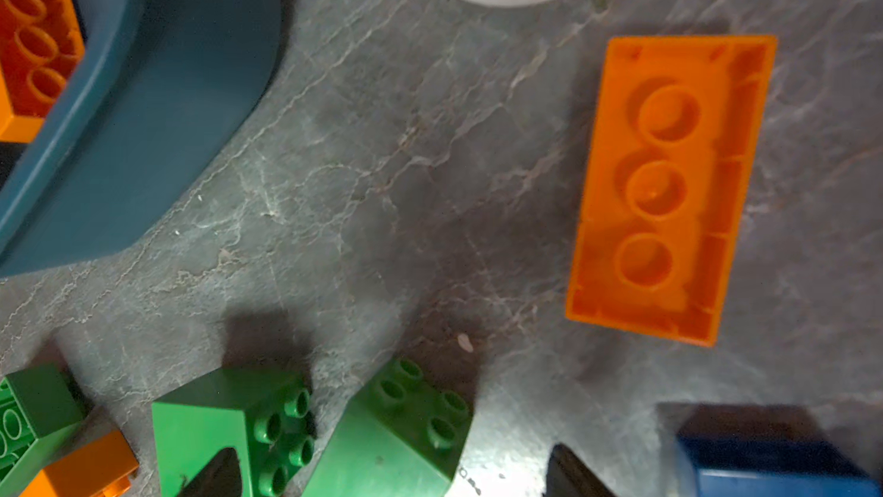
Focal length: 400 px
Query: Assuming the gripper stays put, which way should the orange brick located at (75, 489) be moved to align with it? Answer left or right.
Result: right
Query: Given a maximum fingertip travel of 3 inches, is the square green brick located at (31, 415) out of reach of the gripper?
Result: yes
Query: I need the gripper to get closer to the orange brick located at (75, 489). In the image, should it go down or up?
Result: down
